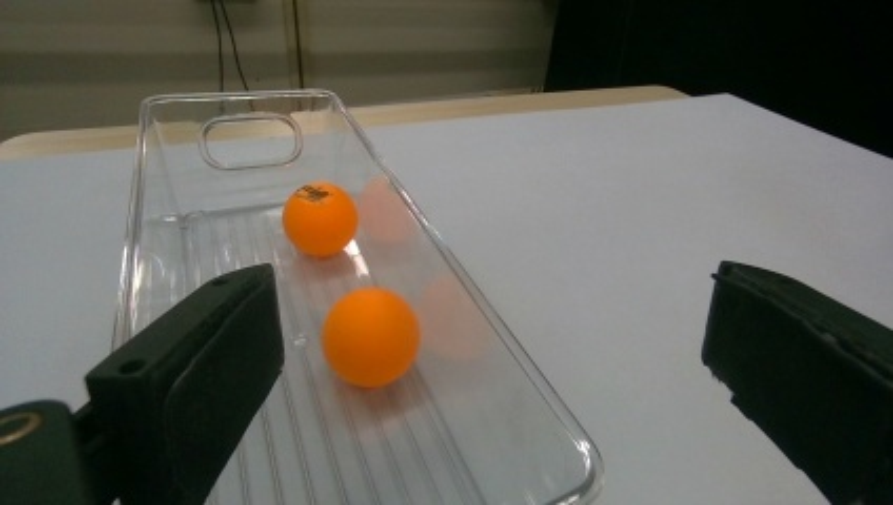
The width of the orange ball located at x=369, y=327 is 0.038 meters.
